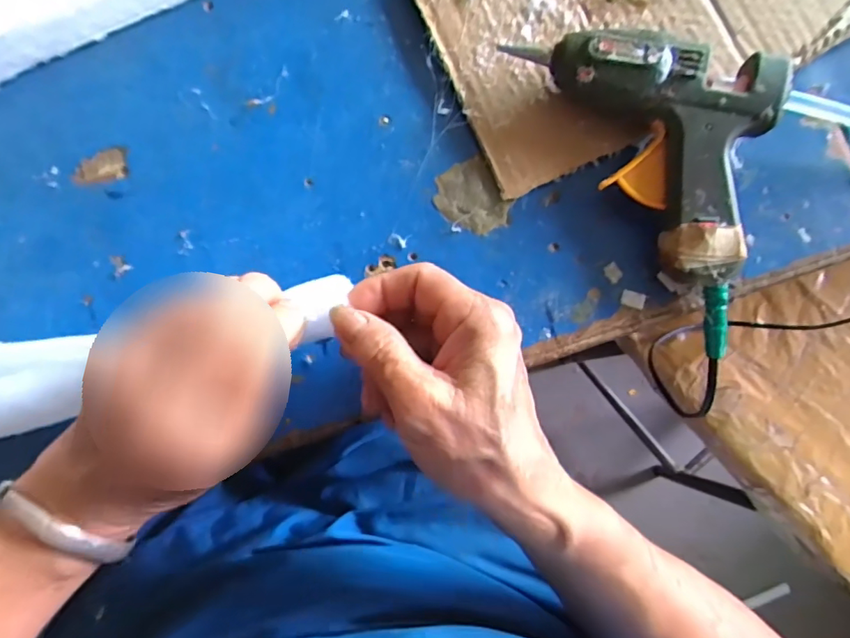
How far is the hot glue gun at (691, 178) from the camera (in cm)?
25.5
